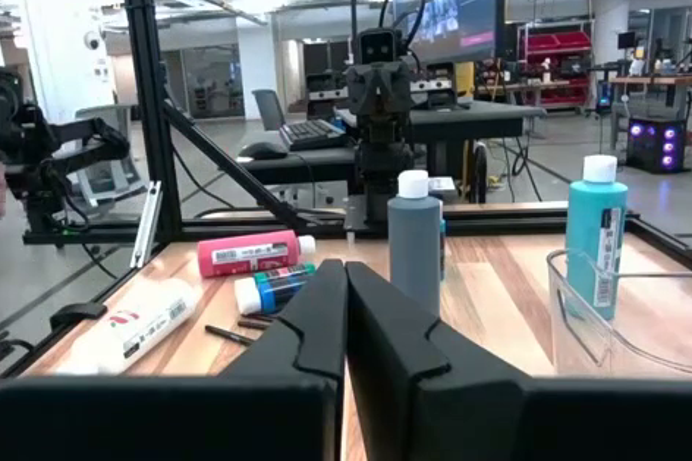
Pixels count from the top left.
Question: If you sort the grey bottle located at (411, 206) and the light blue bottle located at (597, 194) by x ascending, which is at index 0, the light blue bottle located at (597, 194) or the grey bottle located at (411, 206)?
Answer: the grey bottle

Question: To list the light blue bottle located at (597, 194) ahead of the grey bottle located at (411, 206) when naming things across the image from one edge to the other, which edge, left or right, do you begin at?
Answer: right

